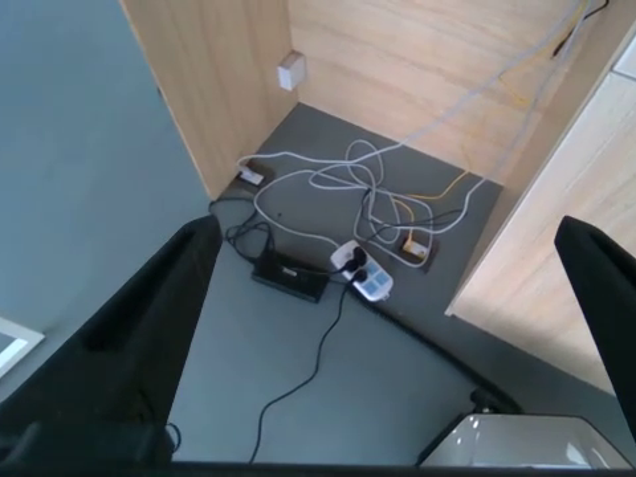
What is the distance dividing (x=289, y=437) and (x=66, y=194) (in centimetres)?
85.8

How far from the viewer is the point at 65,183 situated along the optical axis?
1.242 meters

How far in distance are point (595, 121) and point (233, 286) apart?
854 millimetres

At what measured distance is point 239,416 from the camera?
961 millimetres

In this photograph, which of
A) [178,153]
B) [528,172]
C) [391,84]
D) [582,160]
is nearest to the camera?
[582,160]

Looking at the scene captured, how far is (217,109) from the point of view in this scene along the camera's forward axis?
3.535ft

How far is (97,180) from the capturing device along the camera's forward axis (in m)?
1.247

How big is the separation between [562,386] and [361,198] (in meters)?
0.681

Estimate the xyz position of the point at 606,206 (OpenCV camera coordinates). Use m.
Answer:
(0.386, -0.044, 0.554)

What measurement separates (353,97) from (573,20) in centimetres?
58.6

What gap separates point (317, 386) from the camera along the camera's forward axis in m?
0.990

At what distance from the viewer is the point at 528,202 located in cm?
62.1

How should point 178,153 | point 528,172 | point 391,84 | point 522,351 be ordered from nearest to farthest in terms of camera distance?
1. point 528,172
2. point 522,351
3. point 391,84
4. point 178,153

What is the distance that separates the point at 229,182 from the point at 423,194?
1.754 feet

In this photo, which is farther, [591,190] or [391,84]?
[391,84]

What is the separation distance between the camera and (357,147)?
127.6 cm

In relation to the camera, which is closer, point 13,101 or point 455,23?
point 455,23

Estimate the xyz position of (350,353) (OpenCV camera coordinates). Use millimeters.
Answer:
(78, 270, 1023)

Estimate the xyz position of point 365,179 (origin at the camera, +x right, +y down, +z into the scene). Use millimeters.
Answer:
(134, -163, 1224)

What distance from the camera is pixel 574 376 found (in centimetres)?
96.5

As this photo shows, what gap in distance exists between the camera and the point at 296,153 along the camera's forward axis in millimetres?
1275

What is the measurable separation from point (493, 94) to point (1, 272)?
1235 mm

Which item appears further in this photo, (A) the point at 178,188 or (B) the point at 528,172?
(A) the point at 178,188
